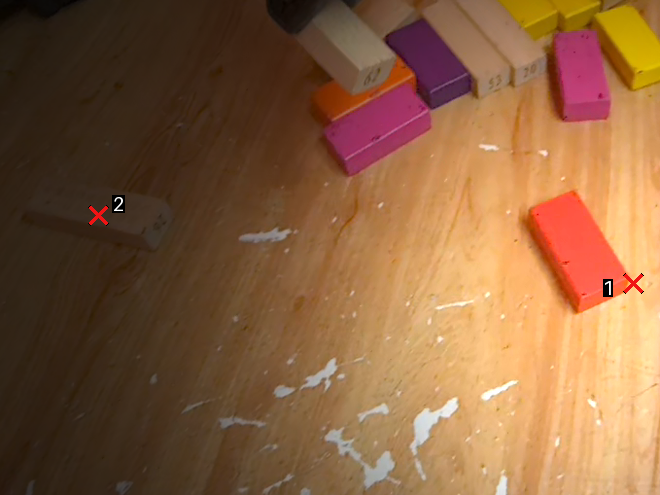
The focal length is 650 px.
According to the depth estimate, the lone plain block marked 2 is 41.0 centimetres from the camera.
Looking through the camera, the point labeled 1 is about 32.6 centimetres away.
